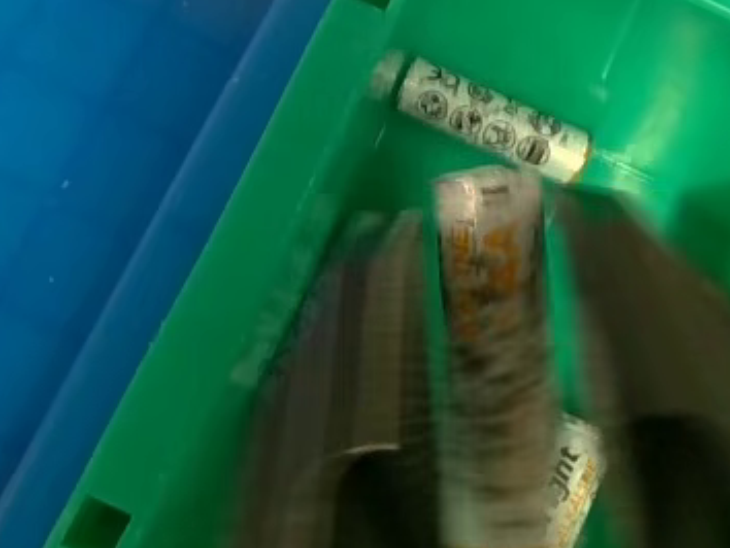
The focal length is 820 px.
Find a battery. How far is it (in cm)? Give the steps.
Pixel: (489, 118)
Edges: (482, 145), (504, 96)
Size in pixels = √((504 − 482)² + (145 − 96)²) = 54 px
Real size ≈ 1.3 cm
Distance from the camera = focal length × real size ÷ size in pixels = 820 × 1.3 ÷ 54 = 19.7 cm
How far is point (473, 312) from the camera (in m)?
0.11
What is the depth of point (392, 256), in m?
0.10
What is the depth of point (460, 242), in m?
0.11
